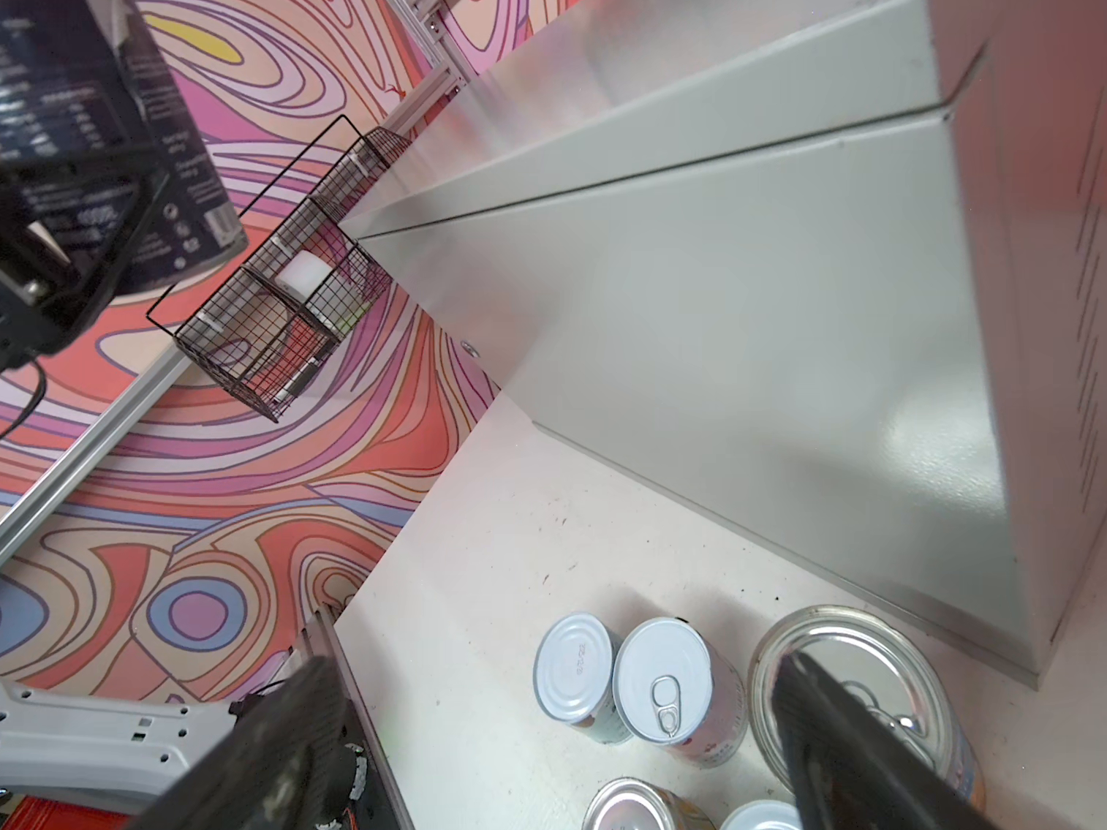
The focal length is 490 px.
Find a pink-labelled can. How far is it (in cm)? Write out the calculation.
Location: (680, 692)
Edge pixels: (638, 737), (720, 655)
Size in the image = sqrt((720 - 638)^2 + (737 - 655)^2) = 116 px
Physical size ≈ 7.3 cm
Depth = focal length * physical size / size in the image = 490 * 7.3 / 116 = 30.8 cm
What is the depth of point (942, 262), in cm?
11.4
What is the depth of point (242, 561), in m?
0.710
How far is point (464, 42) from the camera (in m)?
0.744
